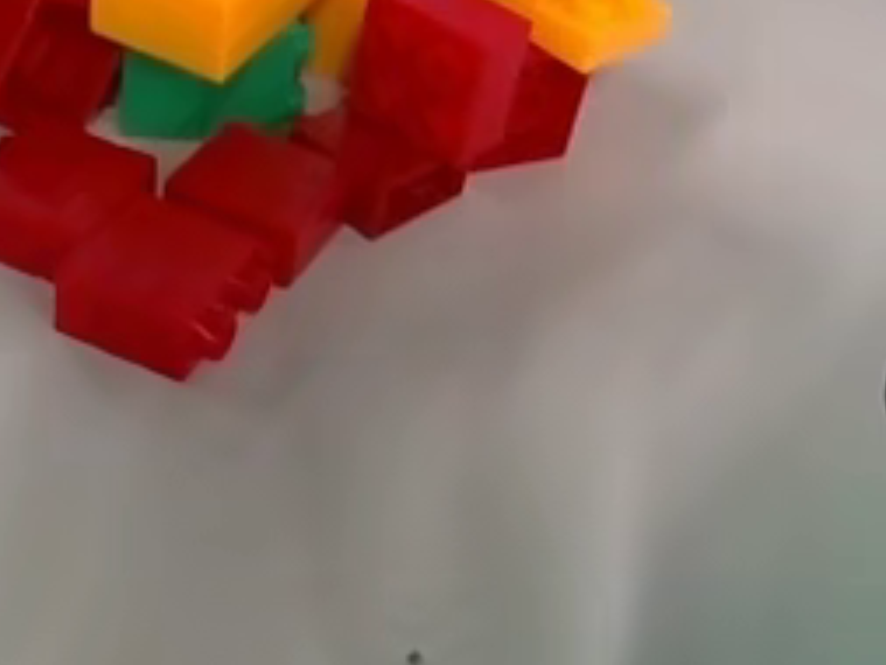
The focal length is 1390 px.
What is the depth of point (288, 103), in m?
0.298
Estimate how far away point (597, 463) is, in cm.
25.2
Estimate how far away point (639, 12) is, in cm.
30.8
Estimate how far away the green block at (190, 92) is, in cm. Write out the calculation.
Real size ≈ 3.8 cm
Opposite edges: (118, 105), (298, 74)
Size in the image = √((298 − 118)² + (105 − 74)²) = 183 px
Distance from the camera = focal length × real size ÷ size in the image = 1390 × 3.8 ÷ 183 = 28.9 cm
